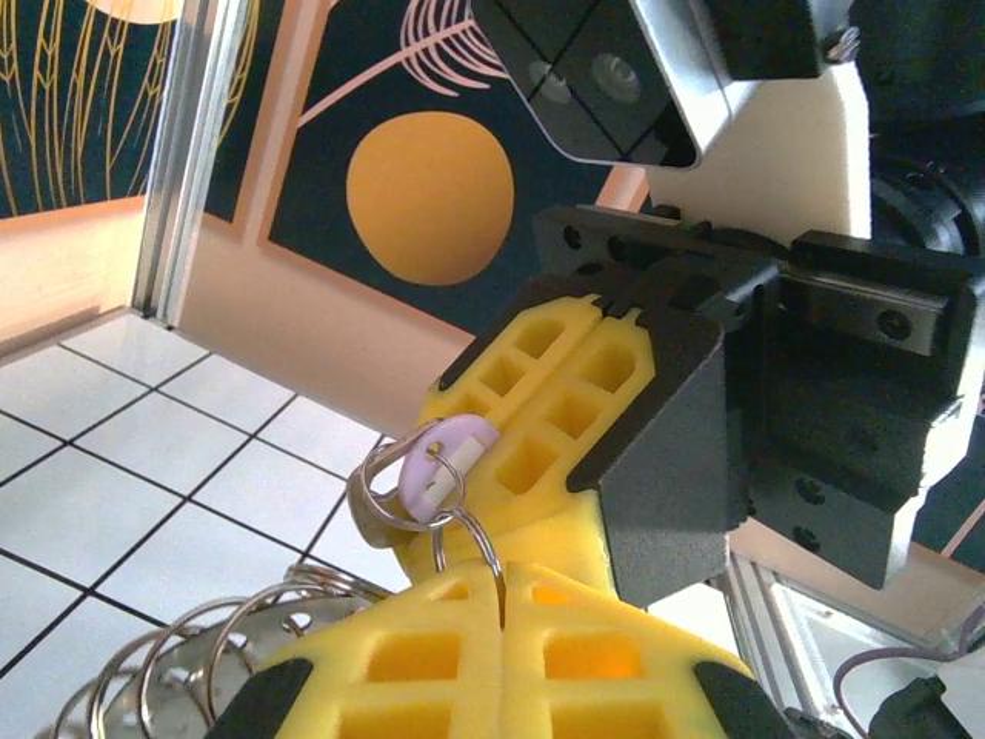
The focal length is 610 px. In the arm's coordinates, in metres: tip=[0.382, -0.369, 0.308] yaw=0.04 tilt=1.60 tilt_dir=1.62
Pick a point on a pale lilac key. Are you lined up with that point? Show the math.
Pale lilac key: pixel (436, 458)
Spot straight below the gripper: below the picture
Error right in the picture: about -0.014 m
Error up in the picture: about 0.024 m
Picture right, in the arm's axes = (cos(yaw), sin(yaw)) = (cos(0.04), sin(0.04)) = (0.999, 0.040)
Picture up, in the arm's axes = (-sin(yaw), cos(yaw)) = (-0.040, 0.999)
Move = error right * picture right + error up * picture up = -0.014 * (0.999, 0.040) + 0.024 * (-0.040, 0.999) = (-0.015, 0.023) m
Target = tip + move = (0.382, -0.369) + (-0.015, 0.023) = (0.367, -0.346) m
Distance to move = sqrt((-0.015)^2 + 0.023^2) = 0.027 m
Lined up (within 0.02 m)? 0.027 >= 0.02, so no
